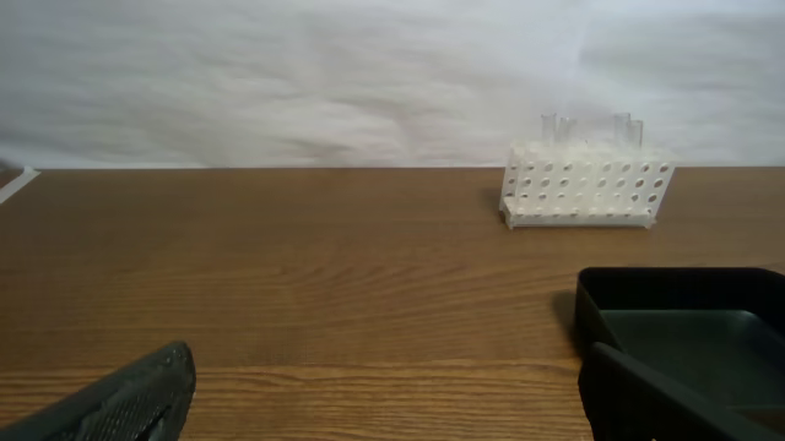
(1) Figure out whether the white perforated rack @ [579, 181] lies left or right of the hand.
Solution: right
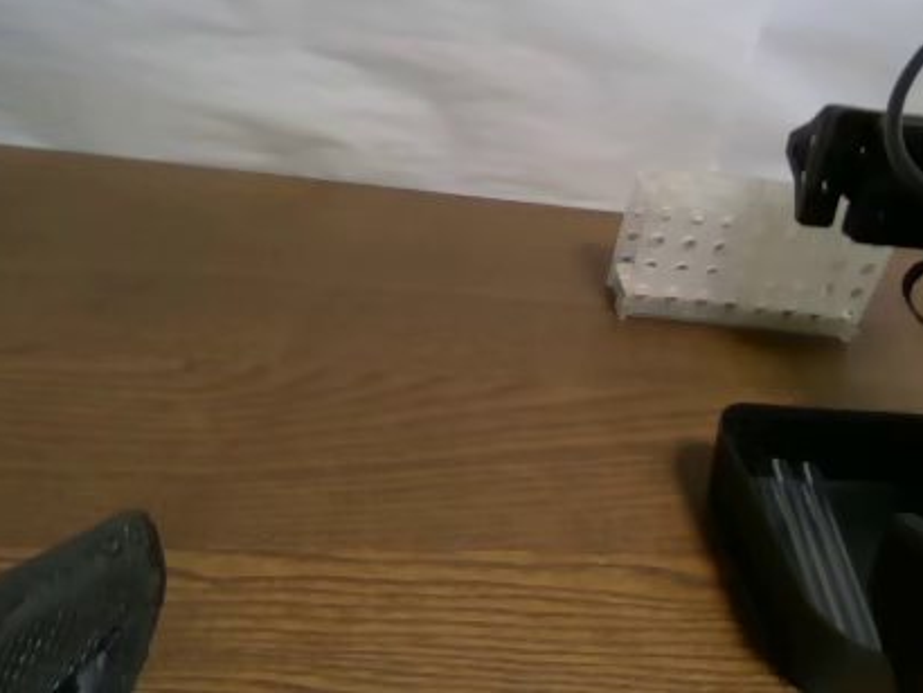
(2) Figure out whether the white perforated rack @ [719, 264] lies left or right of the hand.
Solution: right
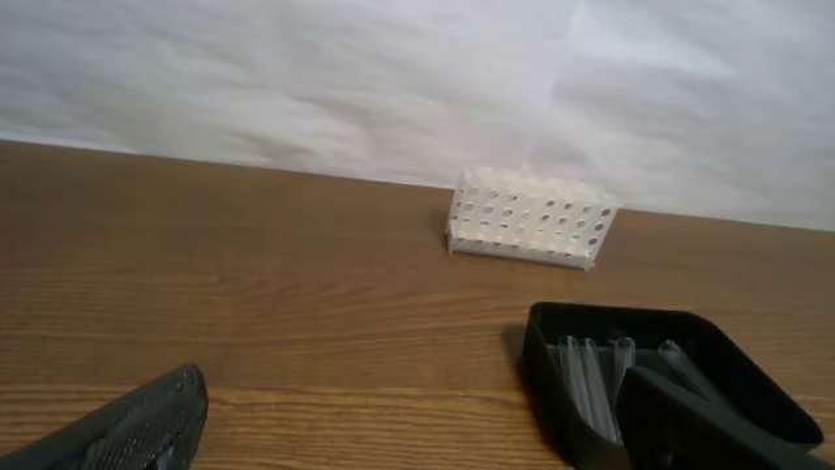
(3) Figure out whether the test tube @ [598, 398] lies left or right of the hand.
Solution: right
